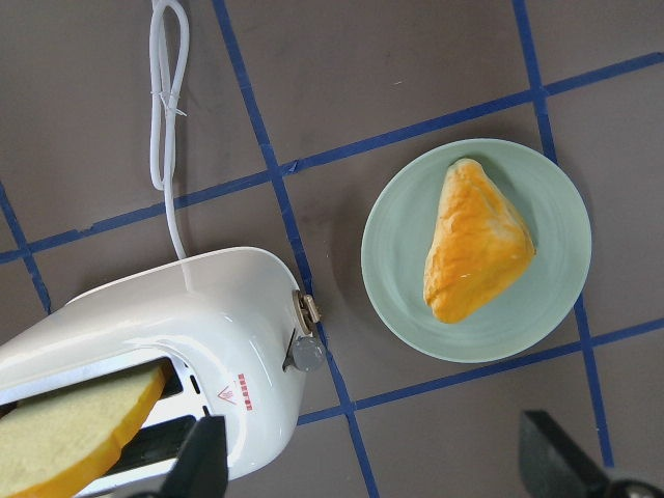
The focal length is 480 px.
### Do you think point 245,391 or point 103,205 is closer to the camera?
Comparing point 245,391 with point 103,205, the nearer to the camera is point 245,391.

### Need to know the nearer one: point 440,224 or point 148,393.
Comparing point 440,224 and point 148,393, the smaller distance from the camera belongs to point 148,393.

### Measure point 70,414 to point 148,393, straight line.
The Euclidean distance from point 70,414 to point 148,393 measures 4.7 cm.

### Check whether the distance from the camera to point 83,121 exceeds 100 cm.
No.

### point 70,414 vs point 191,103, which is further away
Of point 70,414 and point 191,103, the more remote from the camera is point 191,103.

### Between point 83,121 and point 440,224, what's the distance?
The actual distance between point 83,121 and point 440,224 is close to 32.4 cm.

